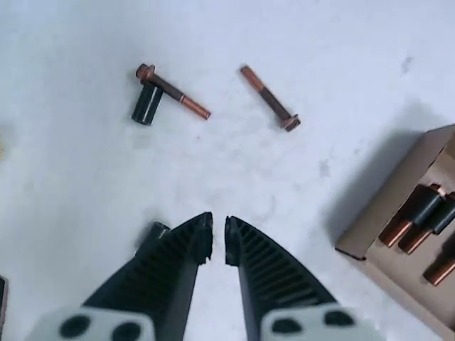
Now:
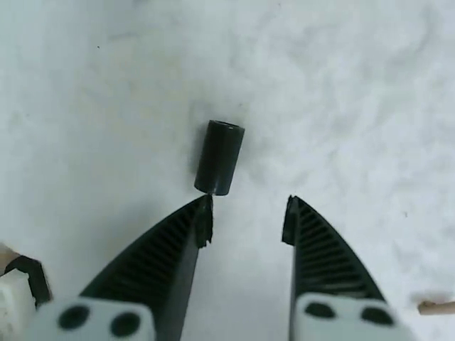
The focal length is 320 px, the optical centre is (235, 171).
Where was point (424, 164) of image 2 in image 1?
hidden
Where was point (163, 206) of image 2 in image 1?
[112, 258]
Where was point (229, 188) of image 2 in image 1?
hidden
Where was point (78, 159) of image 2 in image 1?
[69, 216]
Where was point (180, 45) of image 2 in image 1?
[155, 173]
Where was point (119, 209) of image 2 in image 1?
[84, 253]
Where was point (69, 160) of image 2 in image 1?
[62, 215]
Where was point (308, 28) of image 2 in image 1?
[223, 188]
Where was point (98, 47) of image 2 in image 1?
[107, 157]
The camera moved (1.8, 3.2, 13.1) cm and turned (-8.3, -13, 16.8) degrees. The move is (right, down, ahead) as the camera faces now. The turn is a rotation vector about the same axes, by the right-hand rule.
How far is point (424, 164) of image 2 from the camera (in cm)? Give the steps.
In image 1: hidden, so can't triangulate
Estimated depth ≈ 14.5 cm
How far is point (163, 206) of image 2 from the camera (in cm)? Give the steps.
In image 1: (112, 258)
Lens distortion: small
Without the rotation = (112, 258) rotated by (8.3, 13, -16.8) degrees = (213, 226)
Disparity in x = 213 - 163 = 50 px
Pixels from centre = 213 - 235 = -22 px
Depth = (focal length · move right - pixels from centre · move ahead) / disparity = (320 · 1.8 - (-22) · 13.1) / 50 = (576 - (-288.2)) / 50 = 864.2 / 50 = 17.3 cm
